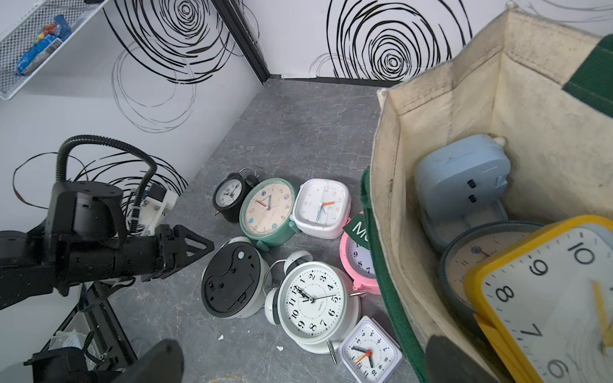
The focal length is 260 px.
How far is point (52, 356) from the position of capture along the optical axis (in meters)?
0.38

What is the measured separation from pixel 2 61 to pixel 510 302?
0.73 metres

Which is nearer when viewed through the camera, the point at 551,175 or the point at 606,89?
the point at 606,89

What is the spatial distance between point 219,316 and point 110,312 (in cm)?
37.1

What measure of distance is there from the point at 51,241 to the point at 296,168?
0.40 metres

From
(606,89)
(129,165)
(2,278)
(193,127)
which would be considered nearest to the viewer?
(606,89)

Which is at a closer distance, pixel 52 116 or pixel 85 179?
pixel 52 116

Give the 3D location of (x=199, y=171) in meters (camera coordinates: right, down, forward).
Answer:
(-0.294, -0.051, 0.710)

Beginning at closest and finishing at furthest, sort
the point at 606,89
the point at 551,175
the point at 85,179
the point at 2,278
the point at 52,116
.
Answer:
the point at 606,89 → the point at 551,175 → the point at 2,278 → the point at 52,116 → the point at 85,179

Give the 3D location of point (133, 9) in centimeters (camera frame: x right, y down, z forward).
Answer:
(-38.4, -37.5, 58.1)

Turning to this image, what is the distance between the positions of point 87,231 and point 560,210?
1.679 feet

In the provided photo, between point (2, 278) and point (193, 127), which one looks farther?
point (193, 127)

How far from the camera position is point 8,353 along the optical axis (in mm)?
564

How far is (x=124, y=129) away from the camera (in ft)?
2.04

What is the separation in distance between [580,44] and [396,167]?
13.9cm

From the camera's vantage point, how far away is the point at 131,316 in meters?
0.54

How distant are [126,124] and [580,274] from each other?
794 mm

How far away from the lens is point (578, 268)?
0.584 feet

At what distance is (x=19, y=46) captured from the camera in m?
0.42

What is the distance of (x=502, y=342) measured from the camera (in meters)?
0.18

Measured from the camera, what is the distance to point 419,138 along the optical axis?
0.883 ft

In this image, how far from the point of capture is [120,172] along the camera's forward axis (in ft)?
2.10

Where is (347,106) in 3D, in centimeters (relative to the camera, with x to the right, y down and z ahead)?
(9.2, -17.8, 59.4)
